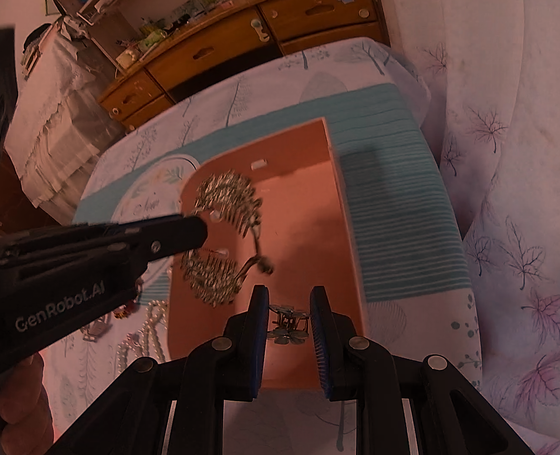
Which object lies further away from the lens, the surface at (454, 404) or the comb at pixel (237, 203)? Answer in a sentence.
The comb at pixel (237, 203) is further away.

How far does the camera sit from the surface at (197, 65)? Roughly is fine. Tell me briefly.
Around 78 centimeters.

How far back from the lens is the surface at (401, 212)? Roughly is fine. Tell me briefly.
Approximately 18 centimeters.

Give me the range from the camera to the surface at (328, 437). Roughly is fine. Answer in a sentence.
Its depth is about 12 centimeters.

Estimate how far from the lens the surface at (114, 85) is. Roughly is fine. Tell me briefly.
About 82 centimeters from the camera.

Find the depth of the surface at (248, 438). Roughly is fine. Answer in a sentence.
It's 14 centimeters away.

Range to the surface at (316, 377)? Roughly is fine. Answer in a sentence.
It's about 15 centimeters away.

